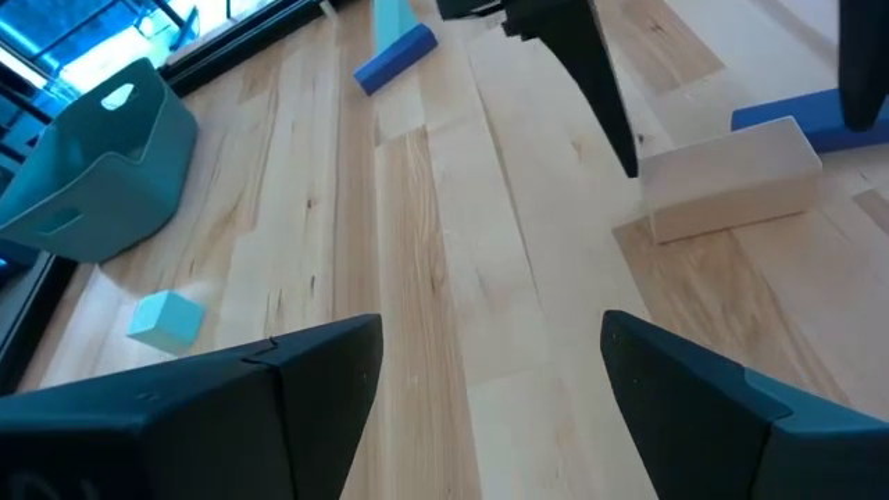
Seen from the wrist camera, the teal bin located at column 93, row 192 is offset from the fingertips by 30.2 centimetres to the left.
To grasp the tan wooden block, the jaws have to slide right.
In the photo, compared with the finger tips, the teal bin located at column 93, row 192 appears higher.
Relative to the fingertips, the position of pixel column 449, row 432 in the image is lower.
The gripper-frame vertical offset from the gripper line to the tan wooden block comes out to 2.2 centimetres up.
